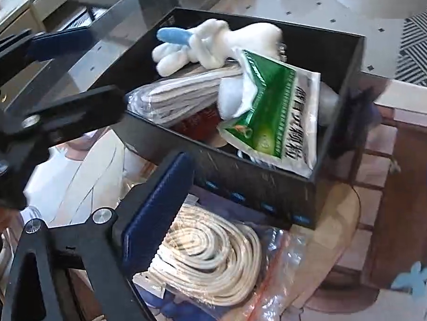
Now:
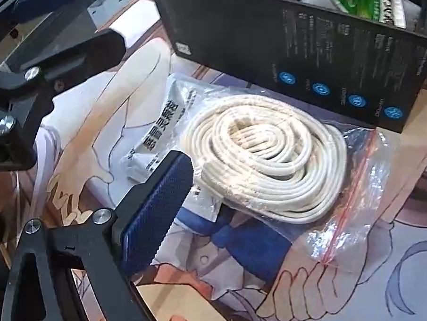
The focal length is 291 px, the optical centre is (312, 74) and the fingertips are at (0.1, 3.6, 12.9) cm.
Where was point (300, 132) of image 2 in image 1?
[220, 235]
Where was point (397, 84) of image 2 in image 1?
[294, 204]
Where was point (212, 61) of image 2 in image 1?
[156, 159]
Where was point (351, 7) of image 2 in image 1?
[246, 138]
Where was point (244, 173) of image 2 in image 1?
[176, 267]
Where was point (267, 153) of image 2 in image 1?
[193, 251]
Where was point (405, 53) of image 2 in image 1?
[288, 186]
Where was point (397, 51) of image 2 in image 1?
[281, 185]
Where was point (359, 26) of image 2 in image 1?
[245, 165]
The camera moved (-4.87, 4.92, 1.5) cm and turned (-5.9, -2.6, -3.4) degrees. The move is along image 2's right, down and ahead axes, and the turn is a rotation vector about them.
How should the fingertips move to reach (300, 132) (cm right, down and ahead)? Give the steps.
In image 1: (220, 235)
Lens distortion: too large to triangulate
Depth by eye ≈ 14.8 cm
Right of the camera = (x − centre x) × depth ÷ focal length = (300 − 312) × 14.8 ÷ 291 = -0.6 cm
Down from the camera = (y − centre y) × depth ÷ focal length = (132 − 74) × 14.8 ÷ 291 = 2.9 cm
Offset = (right, down, depth) − fingertips = (-0.6, 2.9, 14.8) − (0.1, 3.6, 12.9) = (-0.7, -0.7, 1.9) cm
Between the fingers? no
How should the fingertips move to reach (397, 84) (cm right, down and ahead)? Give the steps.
In image 1: (294, 204)
Lens distortion: noticeable, but triangulation still works here
With the camera's turn undone = (294, 204) rotated by (5.9, 2.6, 3.4) degrees = (301, 168)
Parallax in x = 301 − 397 = -96 px
Pixels from centre = 301 − 312 = -11 px
Depth = (focal length × move right − pixels from centre × move ahead) ÷ parallax = (291 × (-4.87) − (-11) × 1.5) ÷ (-96) = (-1417.17 − (-16.5)) ÷ (-96) = -1400.67 ÷ (-96) = 14.6 cm
Right of the camera = (x − centre x) × depth ÷ focal length = (397 − 312) × 14.6 ÷ 291 = 4.3 cm
Down from the camera = (y − centre y) × depth ÷ focal length = (84 − 74) × 14.6 ÷ 291 = 0.5 cm
Offset = (right, down, depth) − fingertips = (4.3, 0.5, 14.6) − (0.1, 3.6, 12.9) = (4.2, -3.1, 1.7) cm
Between the fingers? no
